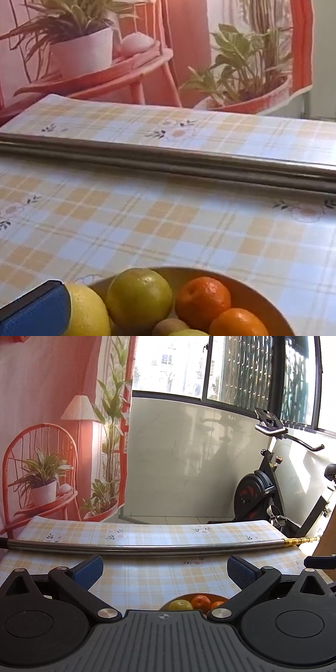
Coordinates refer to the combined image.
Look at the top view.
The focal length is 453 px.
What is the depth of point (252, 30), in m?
1.16
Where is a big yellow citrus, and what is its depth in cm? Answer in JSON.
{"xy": [84, 325], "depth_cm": 27.5}
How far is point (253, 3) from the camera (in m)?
1.12
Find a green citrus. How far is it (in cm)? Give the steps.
Pixel: (140, 296)
Edges: (120, 273), (157, 323)
Size in pixels = sqrt((157 - 120)**2 + (323 - 273)**2) = 62 px
Physical size ~ 4.4 cm
Distance from the camera = focal length * physical size / size in pixels = 453 * 4.4 / 62 = 32.1 cm
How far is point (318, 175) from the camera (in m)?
0.43
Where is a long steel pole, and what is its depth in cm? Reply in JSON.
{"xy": [268, 175], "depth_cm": 45.2}
